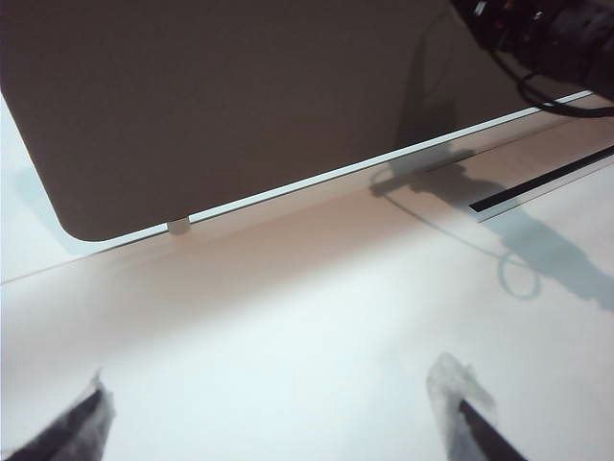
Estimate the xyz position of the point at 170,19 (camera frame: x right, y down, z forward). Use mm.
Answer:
(-108, -158, 326)

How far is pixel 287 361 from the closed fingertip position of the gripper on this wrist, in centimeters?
27.9

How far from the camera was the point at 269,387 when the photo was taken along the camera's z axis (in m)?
0.347

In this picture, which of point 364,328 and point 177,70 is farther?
point 364,328

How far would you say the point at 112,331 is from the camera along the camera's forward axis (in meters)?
0.376

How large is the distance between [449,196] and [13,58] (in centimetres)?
45.3

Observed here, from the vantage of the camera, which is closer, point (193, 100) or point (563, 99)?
point (193, 100)

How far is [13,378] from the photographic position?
1.114ft

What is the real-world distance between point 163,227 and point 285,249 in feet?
0.439

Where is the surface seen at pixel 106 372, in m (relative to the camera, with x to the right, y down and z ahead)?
(-0.166, 0.112, 0.349)

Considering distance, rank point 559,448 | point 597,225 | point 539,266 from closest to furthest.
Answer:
point 559,448, point 539,266, point 597,225

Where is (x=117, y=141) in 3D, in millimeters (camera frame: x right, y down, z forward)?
(-164, -75, 363)

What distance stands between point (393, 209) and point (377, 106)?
0.121 m

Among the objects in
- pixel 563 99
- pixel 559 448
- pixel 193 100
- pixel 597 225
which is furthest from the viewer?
pixel 563 99

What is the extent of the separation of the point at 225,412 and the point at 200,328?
0.264 ft

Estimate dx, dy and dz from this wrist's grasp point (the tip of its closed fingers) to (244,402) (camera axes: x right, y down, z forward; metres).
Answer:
(-0.045, 0.094, 0.242)

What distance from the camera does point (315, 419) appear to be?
1.085ft

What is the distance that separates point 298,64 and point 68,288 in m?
0.299

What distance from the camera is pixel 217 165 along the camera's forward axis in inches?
17.02

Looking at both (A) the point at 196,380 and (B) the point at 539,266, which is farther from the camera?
(B) the point at 539,266

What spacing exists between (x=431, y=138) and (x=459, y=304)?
26.6 cm

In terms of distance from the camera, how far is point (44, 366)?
34.9 centimetres

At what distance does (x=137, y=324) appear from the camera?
15.06 inches

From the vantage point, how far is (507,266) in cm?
46.0

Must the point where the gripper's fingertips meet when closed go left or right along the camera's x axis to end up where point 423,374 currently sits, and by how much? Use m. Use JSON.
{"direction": "right", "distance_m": 0.099}

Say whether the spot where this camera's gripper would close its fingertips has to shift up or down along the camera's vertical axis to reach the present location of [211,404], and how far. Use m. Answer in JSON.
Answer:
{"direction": "down", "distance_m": 0.094}

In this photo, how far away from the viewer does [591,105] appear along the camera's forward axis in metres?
0.752
